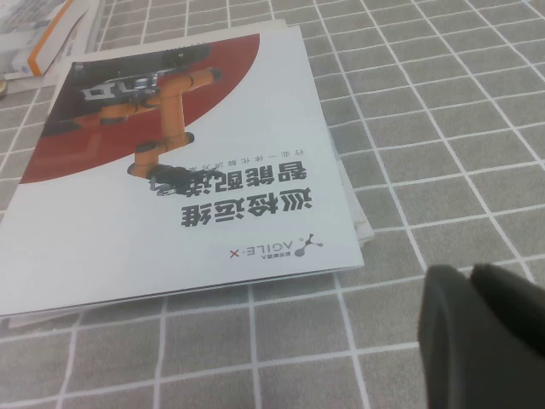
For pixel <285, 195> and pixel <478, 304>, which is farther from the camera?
pixel <285, 195>
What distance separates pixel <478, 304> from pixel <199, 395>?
191 mm
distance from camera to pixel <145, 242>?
295 mm
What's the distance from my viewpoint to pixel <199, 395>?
245 mm
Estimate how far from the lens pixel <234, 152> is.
346 mm
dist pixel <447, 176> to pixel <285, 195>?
109 mm
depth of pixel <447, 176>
334 mm
